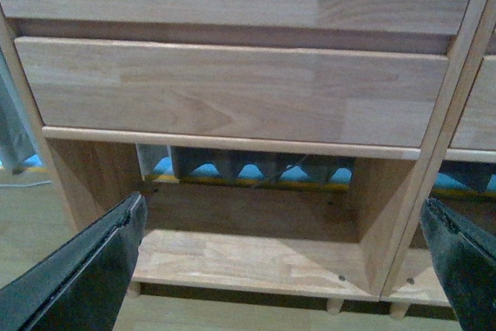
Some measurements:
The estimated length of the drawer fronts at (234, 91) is 19.8 inches.
